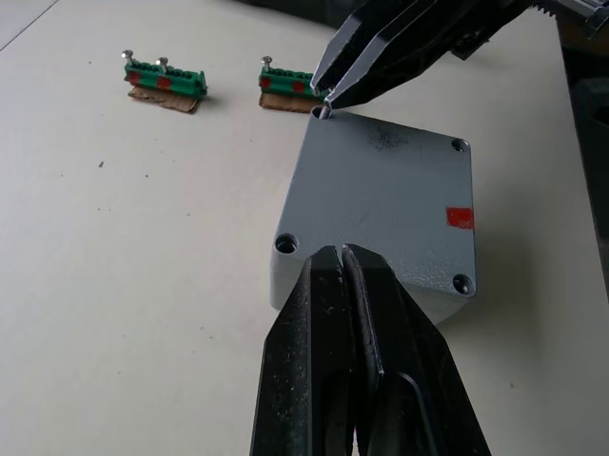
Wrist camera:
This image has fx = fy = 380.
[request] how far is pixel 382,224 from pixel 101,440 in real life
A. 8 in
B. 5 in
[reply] B
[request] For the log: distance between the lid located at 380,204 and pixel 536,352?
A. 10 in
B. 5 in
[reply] B
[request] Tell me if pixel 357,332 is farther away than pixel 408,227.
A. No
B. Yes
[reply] A
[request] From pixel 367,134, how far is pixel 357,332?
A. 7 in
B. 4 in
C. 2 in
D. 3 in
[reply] B
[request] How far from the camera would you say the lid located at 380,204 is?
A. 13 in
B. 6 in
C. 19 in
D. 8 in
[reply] B
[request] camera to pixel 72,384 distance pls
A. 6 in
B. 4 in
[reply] A
